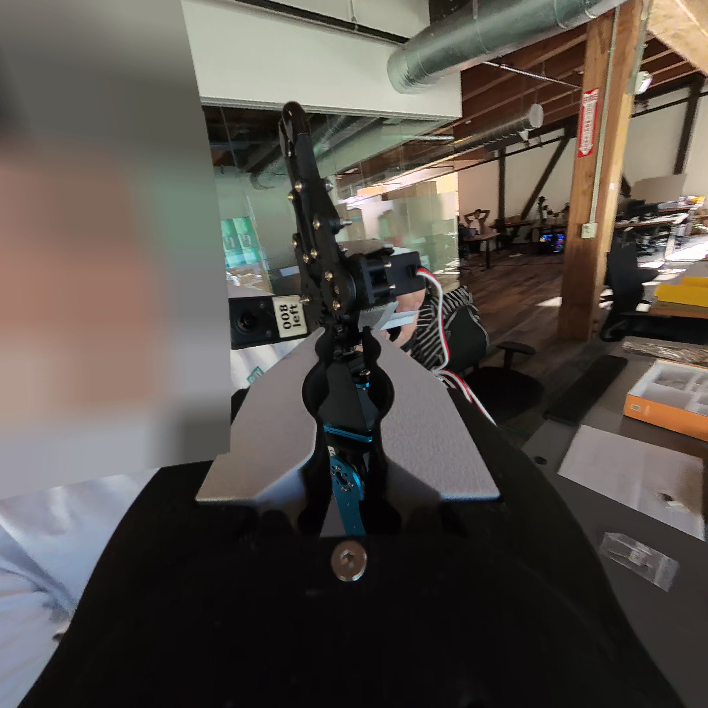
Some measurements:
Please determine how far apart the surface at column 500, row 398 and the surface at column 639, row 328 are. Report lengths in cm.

129.1

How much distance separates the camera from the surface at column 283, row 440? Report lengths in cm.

7.7

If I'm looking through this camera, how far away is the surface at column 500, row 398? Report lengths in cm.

163.6

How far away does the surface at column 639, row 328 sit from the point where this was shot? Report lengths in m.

2.038

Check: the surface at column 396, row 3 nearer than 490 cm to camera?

yes

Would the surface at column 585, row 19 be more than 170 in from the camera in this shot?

no

